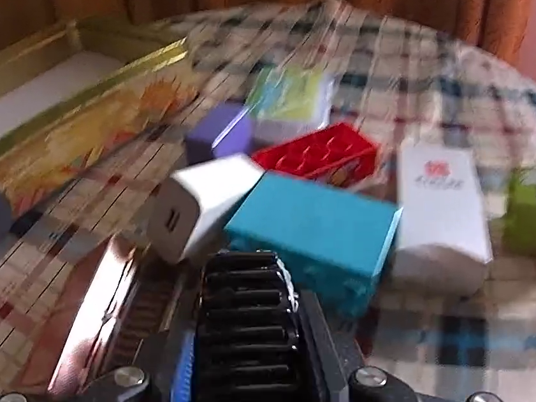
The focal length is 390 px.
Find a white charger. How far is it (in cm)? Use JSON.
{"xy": [203, 209], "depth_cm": 14.8}
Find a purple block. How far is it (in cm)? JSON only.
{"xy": [219, 136], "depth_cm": 19.5}
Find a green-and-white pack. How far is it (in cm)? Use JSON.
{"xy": [292, 100], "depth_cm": 23.8}
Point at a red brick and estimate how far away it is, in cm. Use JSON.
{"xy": [318, 151], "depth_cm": 20.6}
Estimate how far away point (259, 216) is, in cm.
16.2
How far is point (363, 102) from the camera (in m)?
0.278
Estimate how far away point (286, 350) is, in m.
0.089
